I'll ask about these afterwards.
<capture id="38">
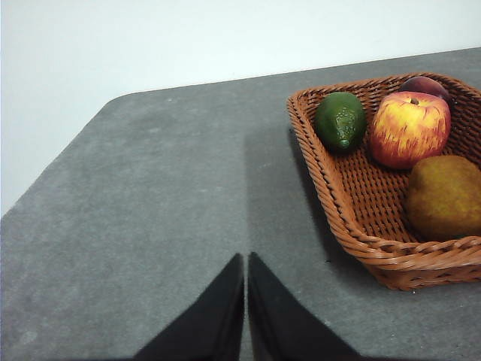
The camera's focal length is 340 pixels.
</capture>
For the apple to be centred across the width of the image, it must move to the left.
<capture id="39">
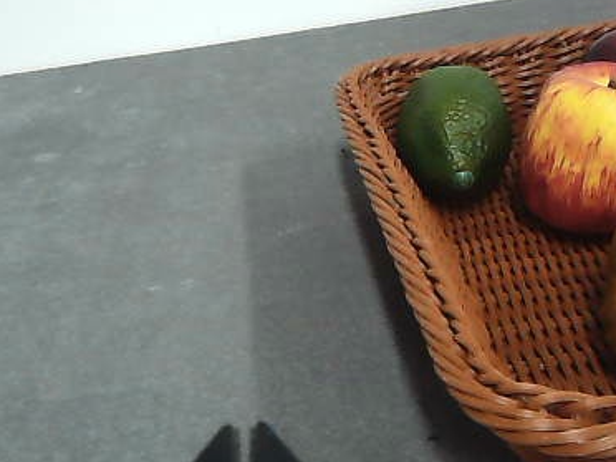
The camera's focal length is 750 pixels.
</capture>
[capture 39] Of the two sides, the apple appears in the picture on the right.
